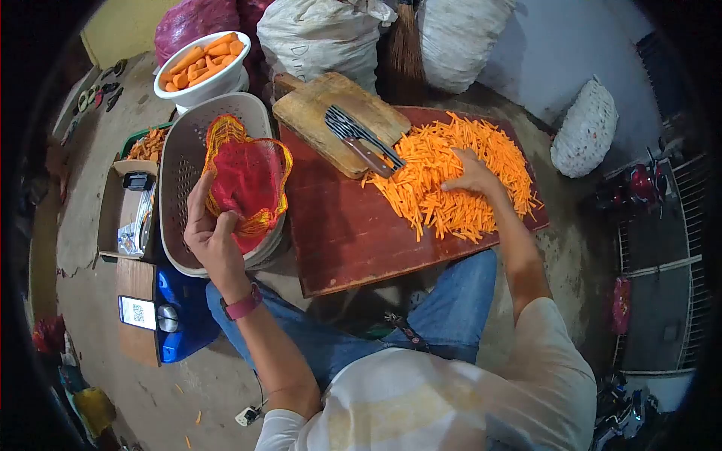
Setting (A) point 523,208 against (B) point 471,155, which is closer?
(B) point 471,155

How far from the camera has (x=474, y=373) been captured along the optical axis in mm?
271

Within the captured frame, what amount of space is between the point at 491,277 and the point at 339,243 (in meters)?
0.407

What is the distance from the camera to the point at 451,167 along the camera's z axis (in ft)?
1.710

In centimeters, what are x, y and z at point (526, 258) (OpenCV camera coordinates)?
(28.5, 3.9, 34.6)

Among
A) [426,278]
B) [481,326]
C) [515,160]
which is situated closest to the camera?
[481,326]

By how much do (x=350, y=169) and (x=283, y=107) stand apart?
24.2 centimetres

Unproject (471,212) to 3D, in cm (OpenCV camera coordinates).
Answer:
(25.6, -6.0, 53.9)

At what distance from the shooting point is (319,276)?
1.432 ft

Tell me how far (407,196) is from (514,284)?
294 millimetres

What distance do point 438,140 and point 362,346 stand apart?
0.533 meters

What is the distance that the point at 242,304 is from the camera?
29.1cm

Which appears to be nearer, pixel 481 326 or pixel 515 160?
pixel 481 326

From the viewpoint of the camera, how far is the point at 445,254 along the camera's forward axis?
515 millimetres

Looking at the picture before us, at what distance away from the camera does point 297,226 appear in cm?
44.3

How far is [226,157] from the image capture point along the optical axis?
1.034 feet

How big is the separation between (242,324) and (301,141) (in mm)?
405

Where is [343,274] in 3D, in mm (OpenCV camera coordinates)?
(-52, 75, 450)

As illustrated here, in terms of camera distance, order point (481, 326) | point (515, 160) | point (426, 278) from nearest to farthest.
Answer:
point (481, 326)
point (515, 160)
point (426, 278)

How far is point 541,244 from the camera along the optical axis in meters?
1.237

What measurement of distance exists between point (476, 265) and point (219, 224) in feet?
1.870

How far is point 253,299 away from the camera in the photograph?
12.03 inches
